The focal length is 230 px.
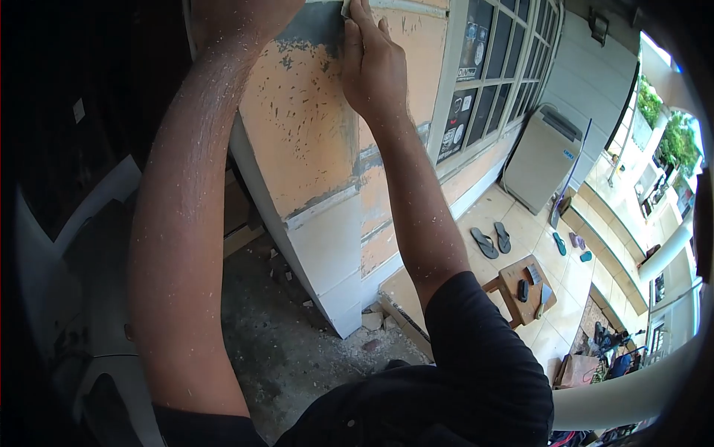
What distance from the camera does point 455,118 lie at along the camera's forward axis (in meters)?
0.693

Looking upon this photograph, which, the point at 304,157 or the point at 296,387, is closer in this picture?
the point at 304,157

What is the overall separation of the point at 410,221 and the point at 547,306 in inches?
39.46

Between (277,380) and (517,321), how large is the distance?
145.4 centimetres

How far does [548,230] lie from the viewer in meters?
1.634

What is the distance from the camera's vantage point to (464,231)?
1.663m

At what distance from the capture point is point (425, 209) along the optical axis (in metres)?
0.277

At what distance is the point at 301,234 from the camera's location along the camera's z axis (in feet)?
1.329

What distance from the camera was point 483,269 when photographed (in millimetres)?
1417

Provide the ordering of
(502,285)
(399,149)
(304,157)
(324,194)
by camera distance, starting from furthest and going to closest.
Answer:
(502,285) > (324,194) > (304,157) > (399,149)

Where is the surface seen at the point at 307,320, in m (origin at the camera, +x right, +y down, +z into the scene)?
(-0.393, 0.666, 1.448)

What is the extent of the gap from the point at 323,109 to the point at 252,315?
1.580 meters

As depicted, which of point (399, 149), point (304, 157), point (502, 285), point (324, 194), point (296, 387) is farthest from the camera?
point (296, 387)

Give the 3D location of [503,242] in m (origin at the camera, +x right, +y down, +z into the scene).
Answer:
(1.073, 0.139, 1.529)

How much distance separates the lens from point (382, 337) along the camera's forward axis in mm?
1411

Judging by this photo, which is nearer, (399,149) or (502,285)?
(399,149)

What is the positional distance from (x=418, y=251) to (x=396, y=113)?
0.185 meters

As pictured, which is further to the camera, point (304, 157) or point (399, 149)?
point (304, 157)

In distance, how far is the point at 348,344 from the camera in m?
1.380

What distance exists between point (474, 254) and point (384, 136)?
5.019ft

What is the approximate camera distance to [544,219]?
170.3 cm

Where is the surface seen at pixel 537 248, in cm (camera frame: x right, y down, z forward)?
(150.2, 20.9, 154.8)

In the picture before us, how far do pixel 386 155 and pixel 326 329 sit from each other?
55.96 inches
